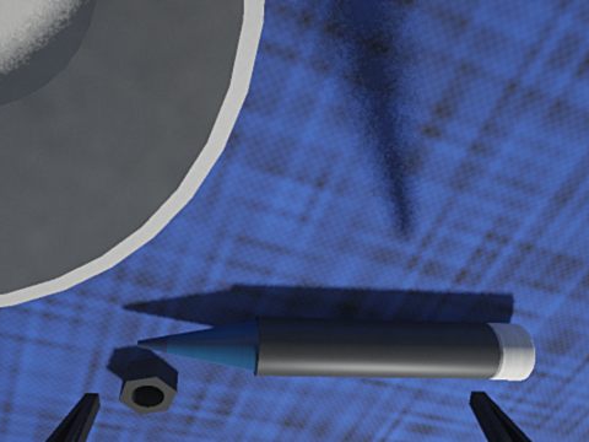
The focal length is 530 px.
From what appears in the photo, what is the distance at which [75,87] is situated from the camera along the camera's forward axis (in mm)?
112

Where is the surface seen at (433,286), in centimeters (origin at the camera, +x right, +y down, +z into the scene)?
(4.3, 2.0, 16.6)

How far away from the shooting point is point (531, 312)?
17.8cm

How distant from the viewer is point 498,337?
0.166 metres

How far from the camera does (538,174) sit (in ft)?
0.489

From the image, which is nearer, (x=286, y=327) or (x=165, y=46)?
(x=165, y=46)

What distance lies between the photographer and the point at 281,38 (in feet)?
0.393

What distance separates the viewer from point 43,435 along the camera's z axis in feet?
0.594

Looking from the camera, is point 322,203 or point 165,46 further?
point 322,203

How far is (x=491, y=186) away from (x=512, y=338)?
5.0 centimetres

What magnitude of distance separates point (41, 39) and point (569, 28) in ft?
0.391

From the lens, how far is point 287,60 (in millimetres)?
123

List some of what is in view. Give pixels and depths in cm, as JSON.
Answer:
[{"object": "nut", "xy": [149, 394], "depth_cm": 17.1}, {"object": "marker", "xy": [360, 348], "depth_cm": 15.6}]

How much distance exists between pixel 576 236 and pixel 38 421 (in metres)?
0.183

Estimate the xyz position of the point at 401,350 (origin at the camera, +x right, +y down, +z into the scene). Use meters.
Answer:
(0.031, 0.038, 0.158)

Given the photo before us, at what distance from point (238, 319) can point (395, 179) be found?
0.064m

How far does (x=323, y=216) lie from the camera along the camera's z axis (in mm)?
147
